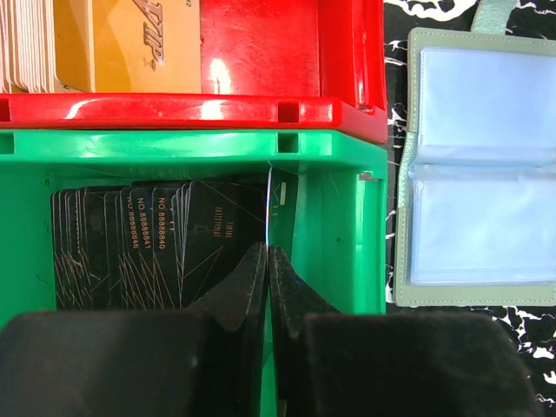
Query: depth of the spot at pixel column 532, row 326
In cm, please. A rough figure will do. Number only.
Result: 21
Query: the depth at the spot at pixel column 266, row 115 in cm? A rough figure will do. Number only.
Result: 11
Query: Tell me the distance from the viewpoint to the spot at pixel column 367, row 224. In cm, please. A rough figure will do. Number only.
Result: 15
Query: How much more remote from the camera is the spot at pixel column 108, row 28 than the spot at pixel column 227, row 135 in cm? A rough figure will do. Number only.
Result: 4
